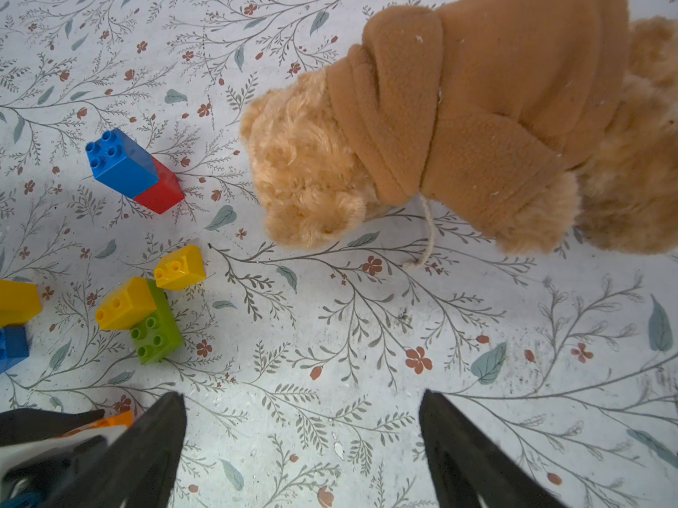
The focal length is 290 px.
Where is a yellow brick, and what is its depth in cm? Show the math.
Pixel: (127, 304)
Endpoints: (114, 291), (136, 323)
Apparent span = sqrt((136 - 114)**2 + (323 - 291)**2) = 39 px
Real span ~ 3.1 cm
Distance = focal length * real span / apparent span = 290 * 3.1 / 39 = 23.1 cm
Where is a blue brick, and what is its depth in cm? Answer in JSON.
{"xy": [121, 164], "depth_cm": 22.7}
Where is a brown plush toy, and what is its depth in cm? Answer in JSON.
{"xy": [503, 108], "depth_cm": 14.7}
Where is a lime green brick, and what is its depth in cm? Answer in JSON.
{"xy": [155, 334], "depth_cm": 24.5}
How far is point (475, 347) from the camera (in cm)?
21.2
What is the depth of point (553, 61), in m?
0.137
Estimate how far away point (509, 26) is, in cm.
14.1
